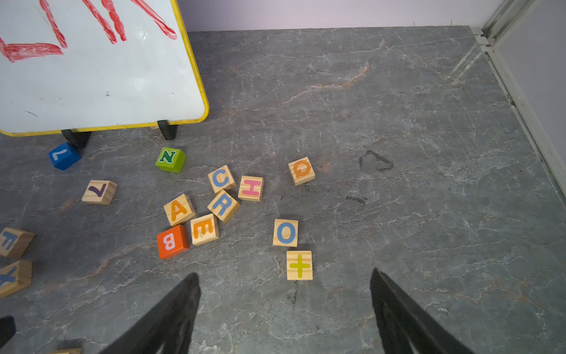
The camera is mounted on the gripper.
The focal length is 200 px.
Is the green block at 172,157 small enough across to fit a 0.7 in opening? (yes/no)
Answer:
No
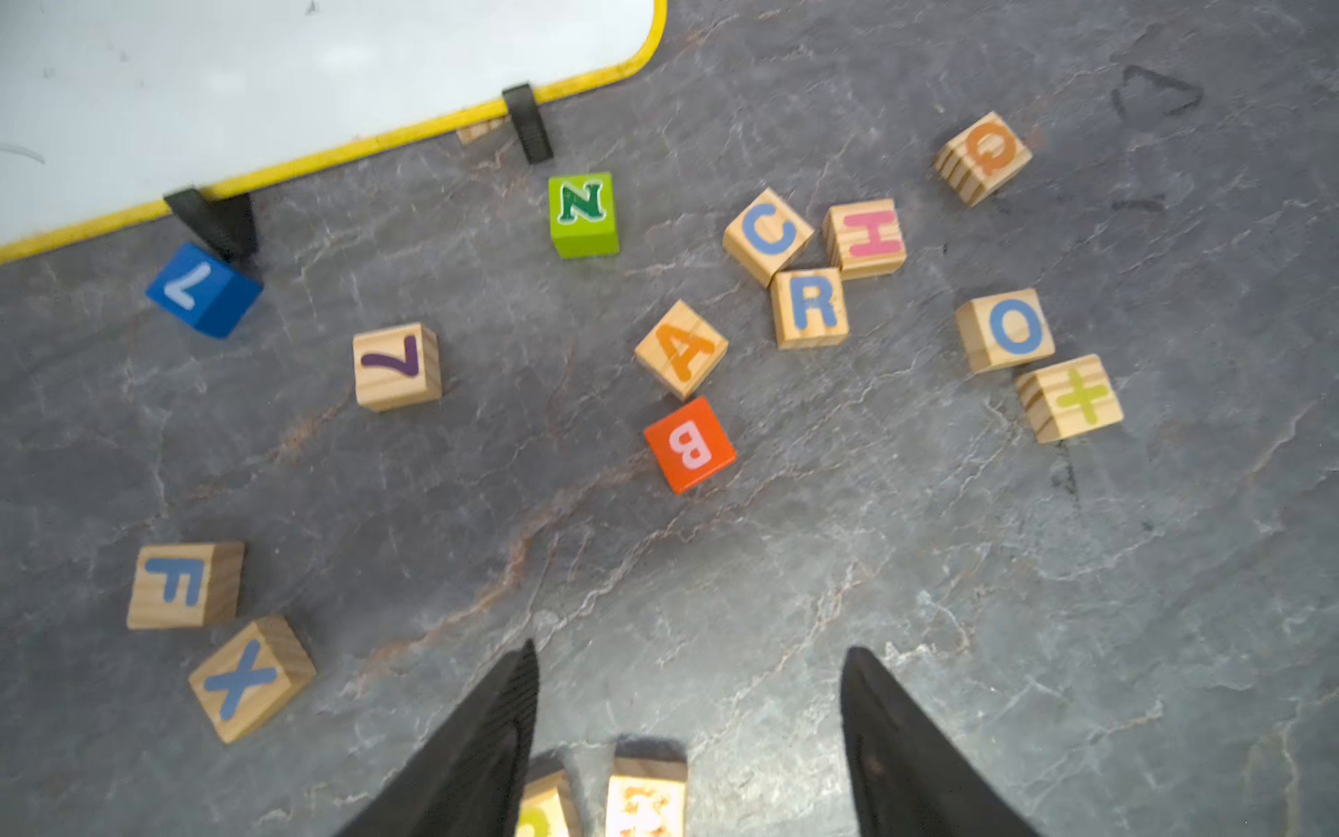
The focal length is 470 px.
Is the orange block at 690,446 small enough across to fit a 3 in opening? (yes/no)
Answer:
Yes
